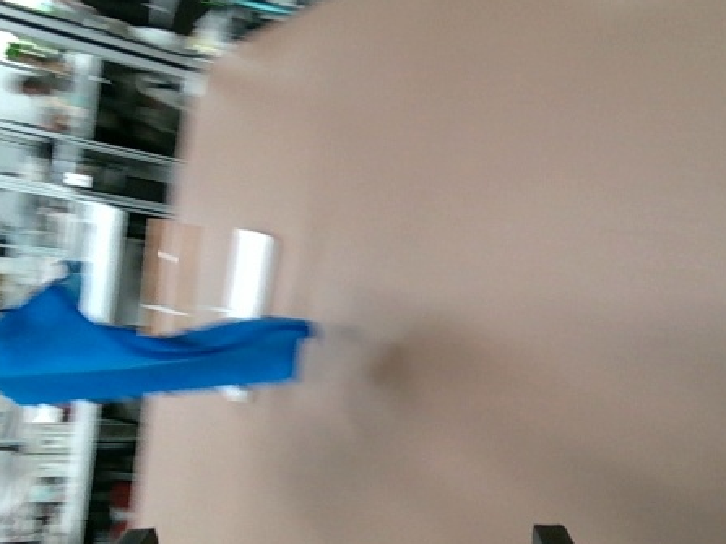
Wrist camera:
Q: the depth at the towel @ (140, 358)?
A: about 54.7 cm
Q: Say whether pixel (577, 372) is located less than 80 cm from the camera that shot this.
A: yep
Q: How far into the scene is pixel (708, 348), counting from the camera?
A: about 31.9 cm
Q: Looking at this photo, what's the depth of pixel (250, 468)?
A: about 84.4 cm
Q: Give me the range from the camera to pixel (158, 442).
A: about 130.0 cm
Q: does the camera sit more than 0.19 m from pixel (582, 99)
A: yep
